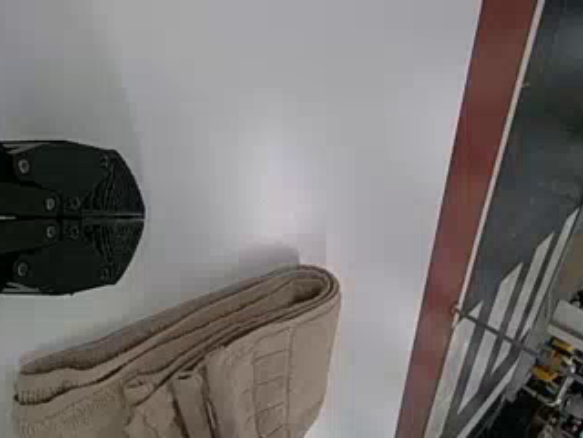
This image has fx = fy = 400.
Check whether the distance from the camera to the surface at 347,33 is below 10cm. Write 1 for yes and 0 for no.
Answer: 0
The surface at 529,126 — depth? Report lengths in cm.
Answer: The surface at 529,126 sits about 308.6cm away.
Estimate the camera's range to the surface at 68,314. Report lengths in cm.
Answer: The surface at 68,314 sits about 21.9cm away.
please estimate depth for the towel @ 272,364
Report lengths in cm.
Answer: 30.3cm or so.
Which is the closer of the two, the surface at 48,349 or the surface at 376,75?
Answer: I'd say the surface at 48,349.
